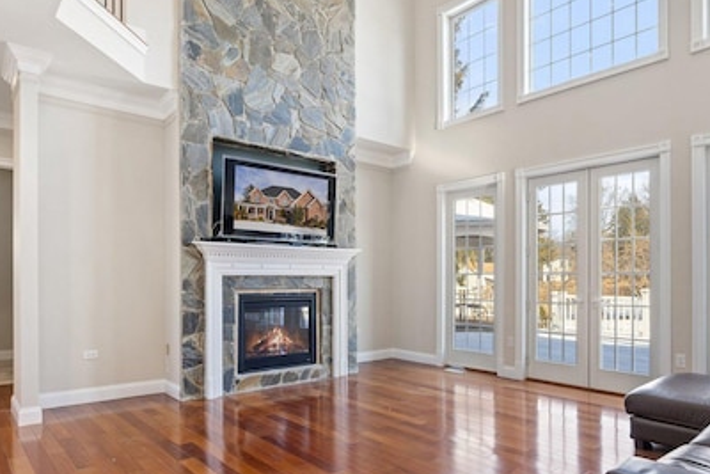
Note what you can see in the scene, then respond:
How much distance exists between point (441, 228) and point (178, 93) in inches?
138

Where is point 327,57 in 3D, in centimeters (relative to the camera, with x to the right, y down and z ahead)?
(-29, -212, 636)

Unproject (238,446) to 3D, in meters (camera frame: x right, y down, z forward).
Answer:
(-0.81, 1.50, 3.58)

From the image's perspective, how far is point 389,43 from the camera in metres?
7.25

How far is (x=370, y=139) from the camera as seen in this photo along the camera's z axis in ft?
22.7

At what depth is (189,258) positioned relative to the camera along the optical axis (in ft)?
17.0

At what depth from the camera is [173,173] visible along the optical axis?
543 centimetres

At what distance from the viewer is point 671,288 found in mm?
4438

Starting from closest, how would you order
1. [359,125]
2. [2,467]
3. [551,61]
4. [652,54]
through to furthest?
[2,467] < [652,54] < [551,61] < [359,125]

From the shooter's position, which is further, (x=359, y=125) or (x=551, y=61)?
(x=359, y=125)

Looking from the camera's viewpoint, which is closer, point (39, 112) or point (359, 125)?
point (39, 112)

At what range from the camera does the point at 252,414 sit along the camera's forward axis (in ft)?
14.6

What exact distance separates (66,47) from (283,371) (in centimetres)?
356

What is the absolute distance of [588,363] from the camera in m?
5.04

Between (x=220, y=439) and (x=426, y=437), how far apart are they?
1532 millimetres

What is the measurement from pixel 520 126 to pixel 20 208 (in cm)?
503

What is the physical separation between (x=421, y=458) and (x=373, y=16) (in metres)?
5.87

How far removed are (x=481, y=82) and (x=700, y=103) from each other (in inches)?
108

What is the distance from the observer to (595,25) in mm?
5362

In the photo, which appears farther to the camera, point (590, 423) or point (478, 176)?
point (478, 176)

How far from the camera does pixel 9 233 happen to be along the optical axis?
858cm

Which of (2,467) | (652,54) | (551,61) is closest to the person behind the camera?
(2,467)

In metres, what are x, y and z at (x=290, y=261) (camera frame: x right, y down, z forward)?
(-0.69, 0.30, 5.72)
